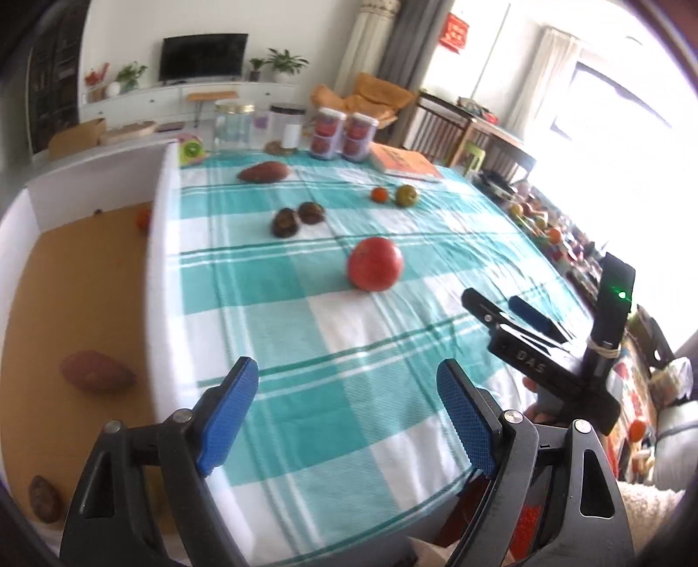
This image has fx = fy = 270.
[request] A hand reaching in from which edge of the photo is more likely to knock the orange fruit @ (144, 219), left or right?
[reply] left
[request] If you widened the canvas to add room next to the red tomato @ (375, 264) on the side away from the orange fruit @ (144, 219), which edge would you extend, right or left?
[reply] right
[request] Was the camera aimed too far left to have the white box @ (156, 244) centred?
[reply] no
